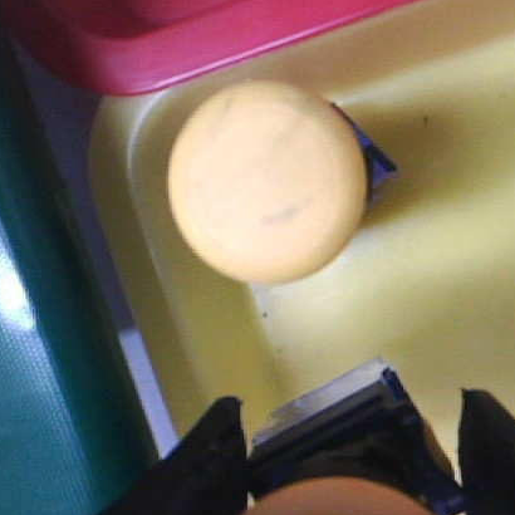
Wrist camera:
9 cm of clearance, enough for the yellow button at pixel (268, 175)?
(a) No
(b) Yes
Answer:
(b)
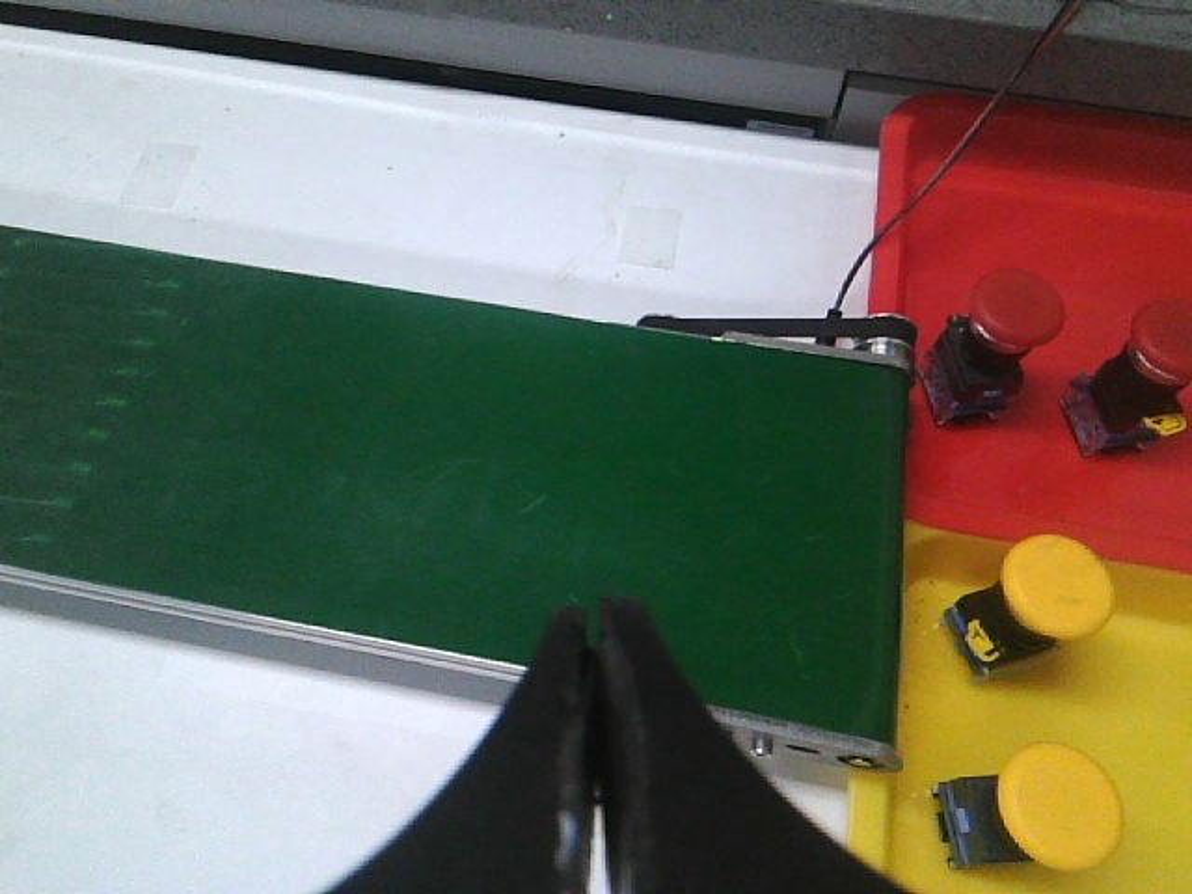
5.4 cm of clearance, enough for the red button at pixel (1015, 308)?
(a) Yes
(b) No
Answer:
(a)
